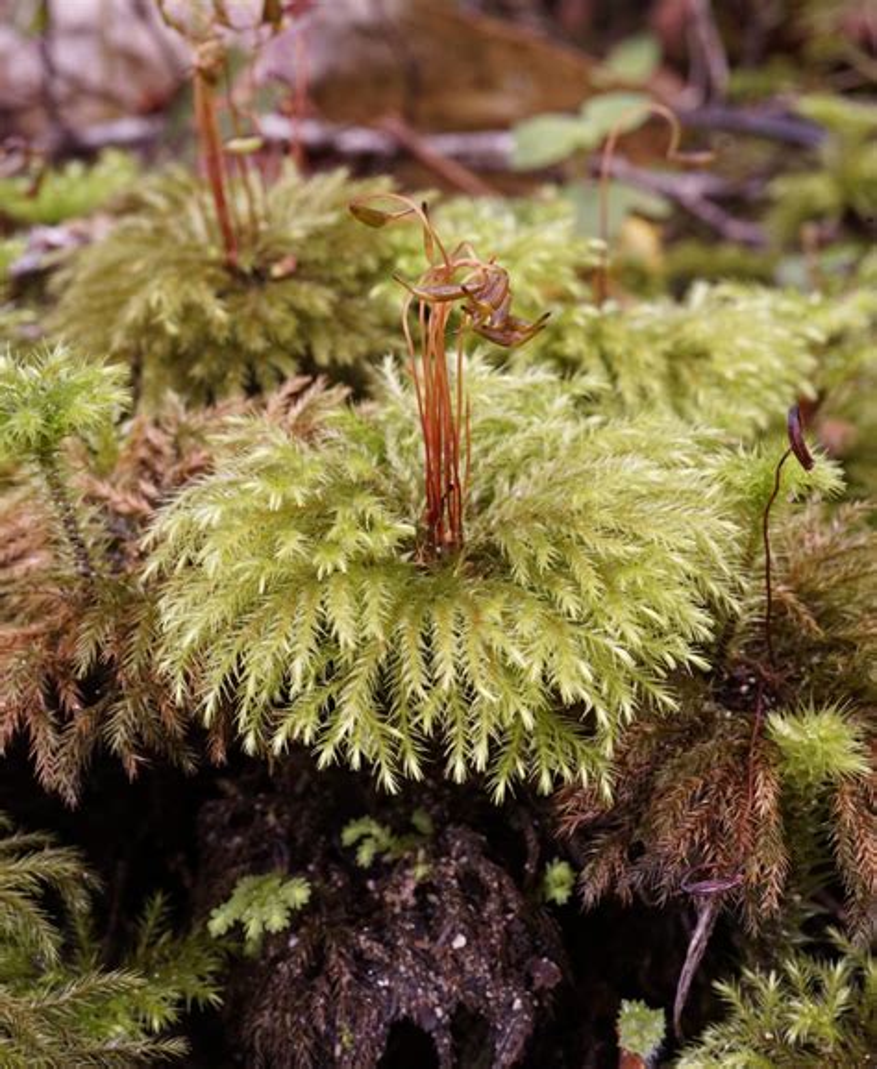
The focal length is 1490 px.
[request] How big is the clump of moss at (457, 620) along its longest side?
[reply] ~0.048 meters
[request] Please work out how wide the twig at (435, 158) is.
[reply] ~0.003 meters
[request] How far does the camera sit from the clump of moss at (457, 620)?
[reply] ~0.123 meters
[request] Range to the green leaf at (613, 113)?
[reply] ~0.196 meters
